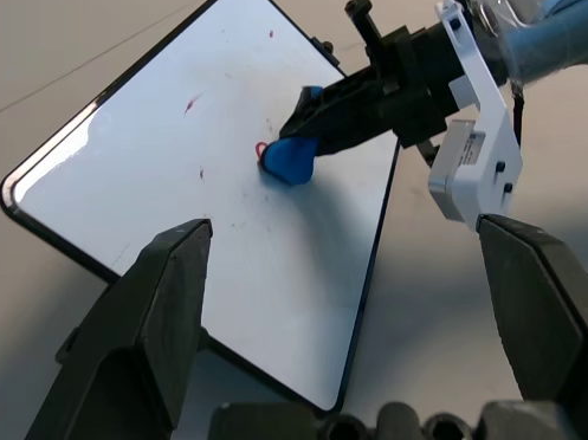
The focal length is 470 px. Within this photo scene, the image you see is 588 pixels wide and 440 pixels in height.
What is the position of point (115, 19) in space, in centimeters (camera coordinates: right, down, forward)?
(-24.3, -27.4, 64.0)

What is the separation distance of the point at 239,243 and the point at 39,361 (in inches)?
5.45

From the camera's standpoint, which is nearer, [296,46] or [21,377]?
[21,377]

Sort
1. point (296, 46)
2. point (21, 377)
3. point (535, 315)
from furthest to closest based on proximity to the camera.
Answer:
point (296, 46) > point (21, 377) > point (535, 315)

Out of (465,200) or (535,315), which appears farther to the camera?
(465,200)

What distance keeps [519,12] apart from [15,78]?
0.507 m

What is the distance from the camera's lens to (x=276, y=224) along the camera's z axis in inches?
11.78

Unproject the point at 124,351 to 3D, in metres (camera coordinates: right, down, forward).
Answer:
(-0.028, 0.022, 0.079)

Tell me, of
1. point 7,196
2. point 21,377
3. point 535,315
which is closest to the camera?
point 535,315

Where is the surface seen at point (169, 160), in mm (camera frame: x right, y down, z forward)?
(-70, -34, 266)

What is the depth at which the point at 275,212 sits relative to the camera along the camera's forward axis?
0.993 feet

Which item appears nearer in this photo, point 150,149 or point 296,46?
point 150,149

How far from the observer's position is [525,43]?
10.18 inches

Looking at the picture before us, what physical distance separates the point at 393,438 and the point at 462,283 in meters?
0.298

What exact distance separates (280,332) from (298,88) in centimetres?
19.9

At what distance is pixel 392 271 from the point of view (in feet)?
1.131

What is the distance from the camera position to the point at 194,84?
0.301 meters

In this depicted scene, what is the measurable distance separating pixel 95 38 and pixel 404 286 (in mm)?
506

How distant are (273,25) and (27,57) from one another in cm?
34.5

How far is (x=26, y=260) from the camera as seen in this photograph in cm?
33.5

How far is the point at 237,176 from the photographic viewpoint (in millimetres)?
293

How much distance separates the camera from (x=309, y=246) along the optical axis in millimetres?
310

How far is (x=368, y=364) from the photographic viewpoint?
0.292 metres
